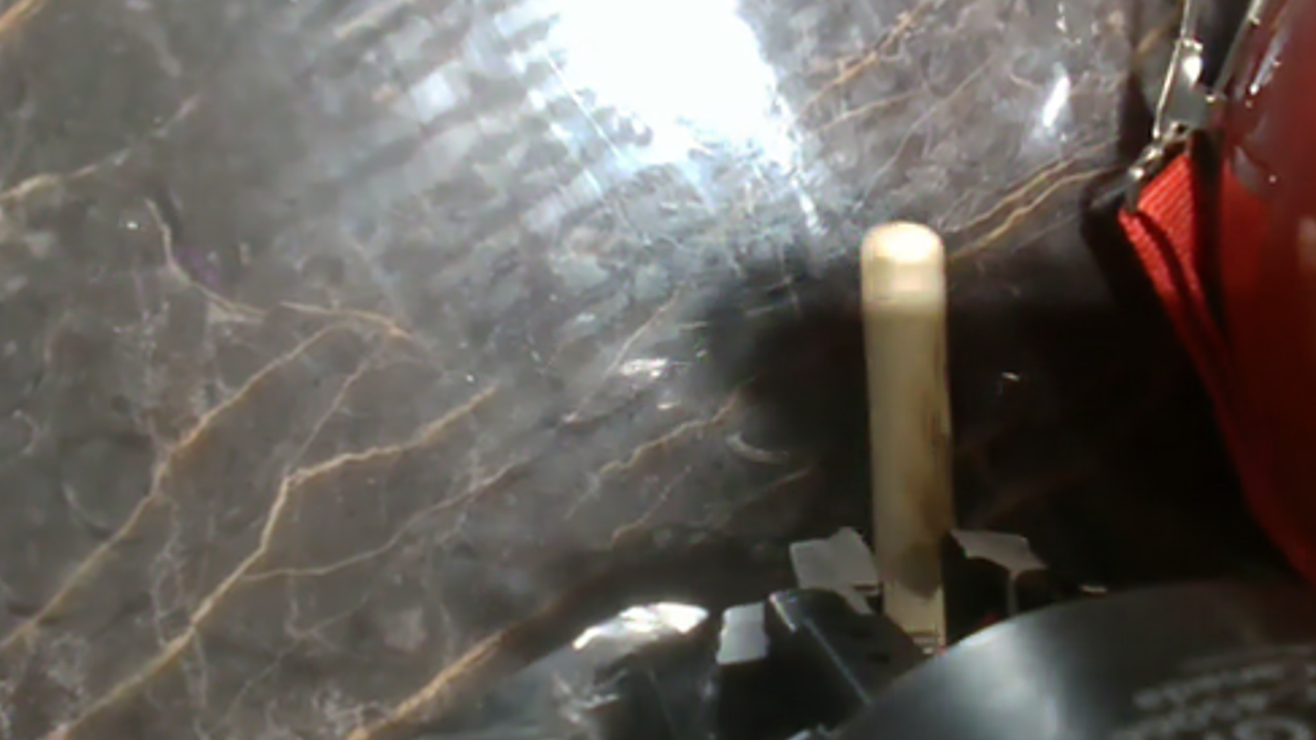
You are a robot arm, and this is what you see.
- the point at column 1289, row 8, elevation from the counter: 4.9 cm.
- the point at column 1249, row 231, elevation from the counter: 4.4 cm.
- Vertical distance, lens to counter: 23.0 cm.
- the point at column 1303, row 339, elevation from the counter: 5.8 cm.
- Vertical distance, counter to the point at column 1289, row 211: 5.6 cm.
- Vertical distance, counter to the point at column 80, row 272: 0.0 cm.
